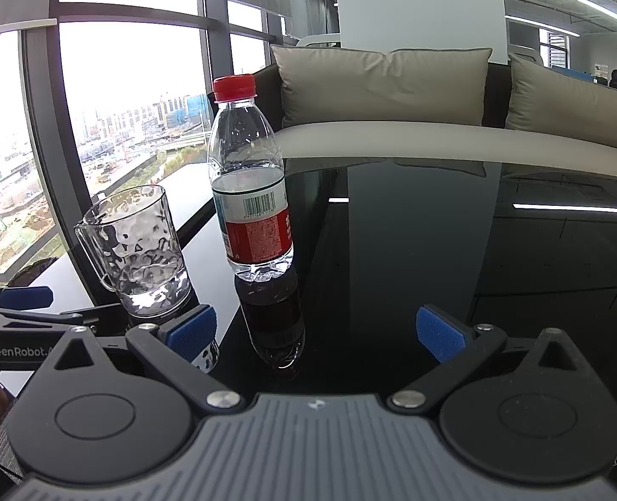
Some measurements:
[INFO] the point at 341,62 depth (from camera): 123 centimetres
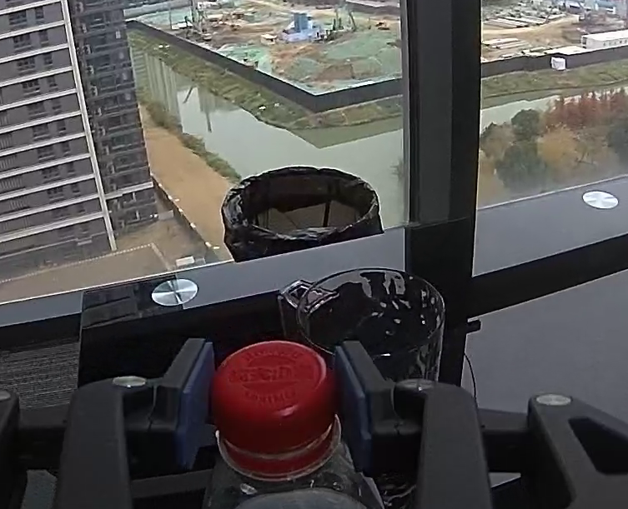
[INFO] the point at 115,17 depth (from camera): 109 centimetres
